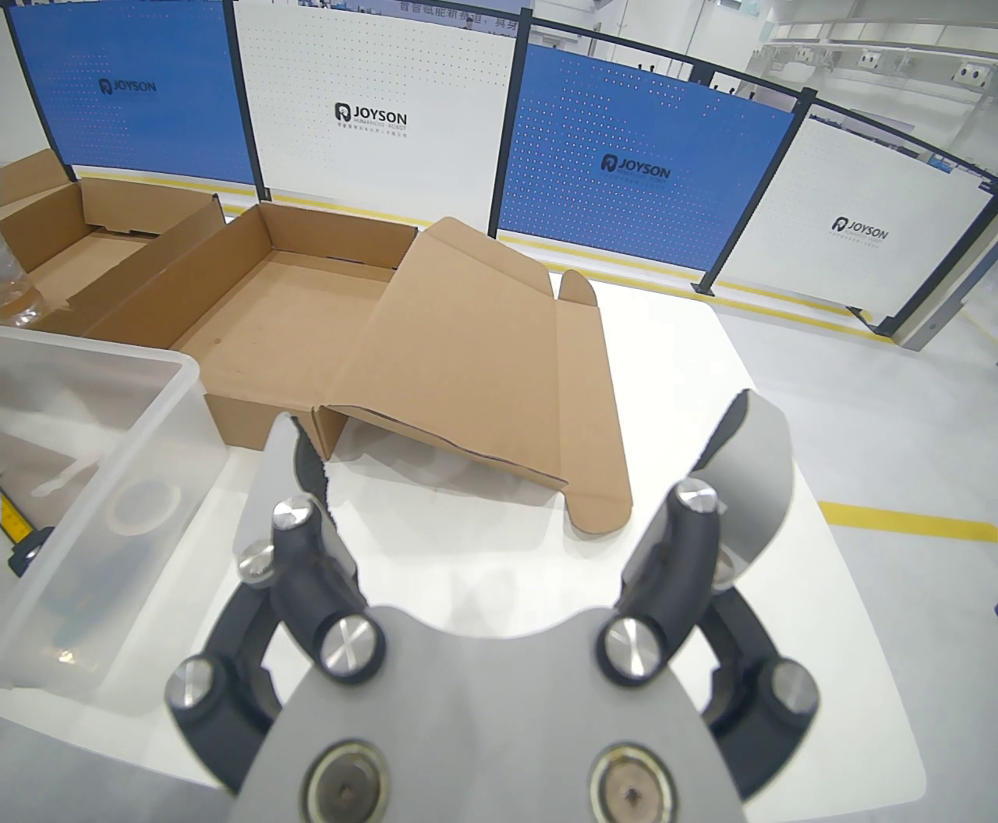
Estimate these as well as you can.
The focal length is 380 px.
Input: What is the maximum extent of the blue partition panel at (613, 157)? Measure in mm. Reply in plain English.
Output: That's around 1378 mm.
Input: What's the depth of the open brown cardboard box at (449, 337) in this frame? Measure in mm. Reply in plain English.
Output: 363 mm.
